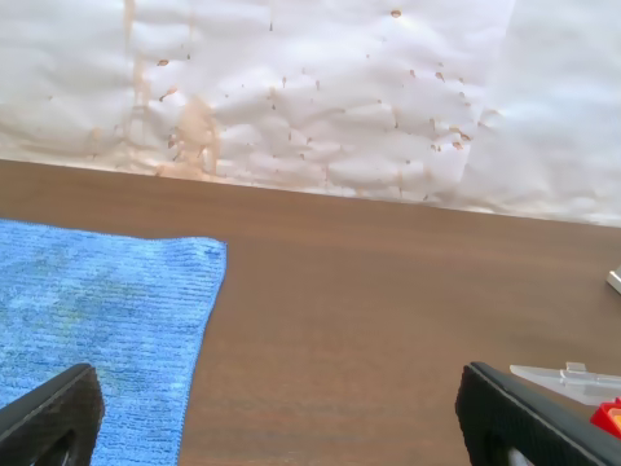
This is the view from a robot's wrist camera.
**Question:** can u tell if the blue woven cloth located at (14, 299) is left or right of gripper
Format: JSON
**Answer:** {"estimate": "left"}

**Question:** would 10cm of forward travel leave the gripper short of the blue woven cloth located at (14, 299)
Format: JSON
**Answer:** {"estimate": true}

